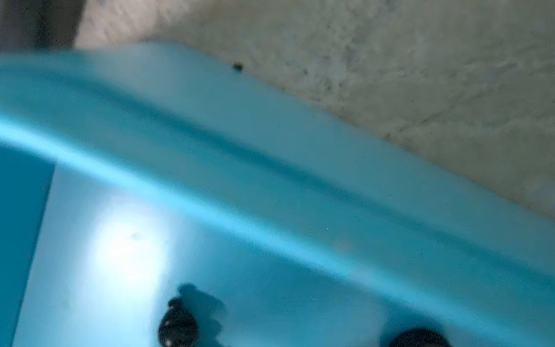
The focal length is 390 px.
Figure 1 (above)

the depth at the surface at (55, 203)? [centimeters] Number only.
8.2
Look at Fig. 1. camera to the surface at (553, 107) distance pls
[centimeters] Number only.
8.6
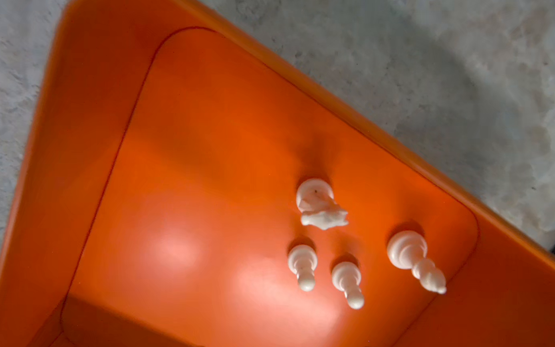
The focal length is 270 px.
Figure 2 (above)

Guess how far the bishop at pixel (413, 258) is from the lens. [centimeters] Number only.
12.8
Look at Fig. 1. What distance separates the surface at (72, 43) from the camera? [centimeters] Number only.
7.6
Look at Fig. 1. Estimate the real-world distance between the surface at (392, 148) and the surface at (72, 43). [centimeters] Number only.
6.8
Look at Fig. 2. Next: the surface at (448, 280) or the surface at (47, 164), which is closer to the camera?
surface at (47, 164)
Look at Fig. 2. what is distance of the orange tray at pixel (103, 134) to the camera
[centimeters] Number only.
10.7
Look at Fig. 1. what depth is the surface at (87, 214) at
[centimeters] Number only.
8.4
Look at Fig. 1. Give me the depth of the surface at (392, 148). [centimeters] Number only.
8.2
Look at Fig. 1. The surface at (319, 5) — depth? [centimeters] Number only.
7.8
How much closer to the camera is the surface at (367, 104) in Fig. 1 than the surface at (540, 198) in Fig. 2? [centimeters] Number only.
5.6
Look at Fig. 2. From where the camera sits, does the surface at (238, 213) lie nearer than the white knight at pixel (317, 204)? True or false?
false
